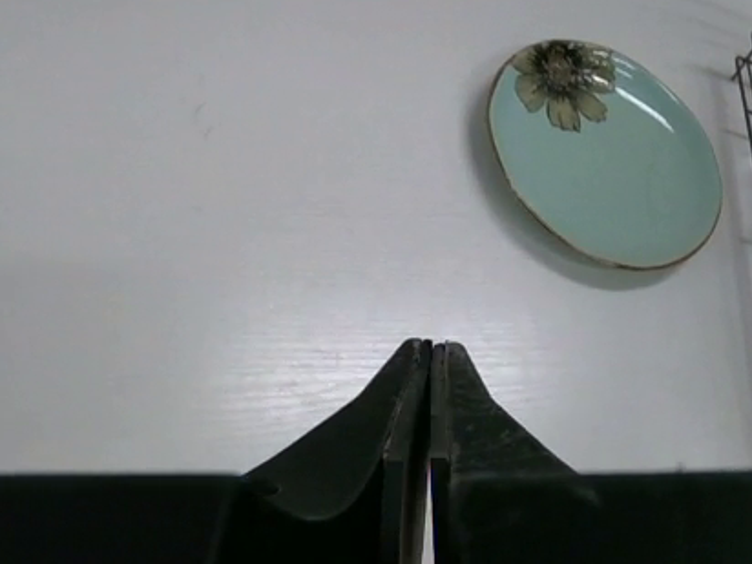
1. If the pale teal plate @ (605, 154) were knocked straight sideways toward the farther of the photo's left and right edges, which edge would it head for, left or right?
left
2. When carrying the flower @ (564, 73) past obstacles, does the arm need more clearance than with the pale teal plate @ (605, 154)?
no
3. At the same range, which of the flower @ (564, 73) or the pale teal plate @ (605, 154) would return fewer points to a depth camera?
the flower
